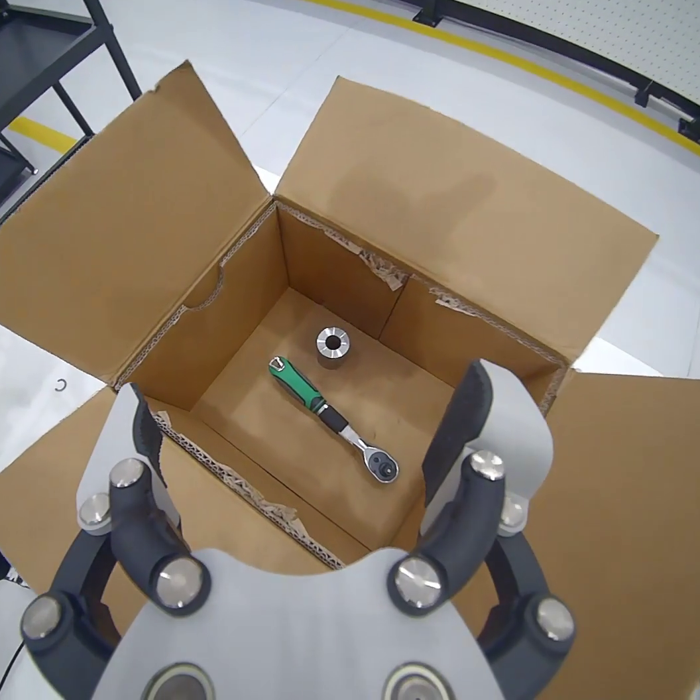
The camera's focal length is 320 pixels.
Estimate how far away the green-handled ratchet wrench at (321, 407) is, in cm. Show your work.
True span ≈ 20.0 cm
Opposite edges: (272, 359), (394, 478)
Span in the image = √((394 - 272)² + (478 - 359)²) = 170 px
Depth = focal length × true span / span in the image = 320 × 20.0 / 170 = 37.6 cm
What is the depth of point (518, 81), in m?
1.46
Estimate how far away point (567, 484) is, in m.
0.20
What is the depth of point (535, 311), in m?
0.26
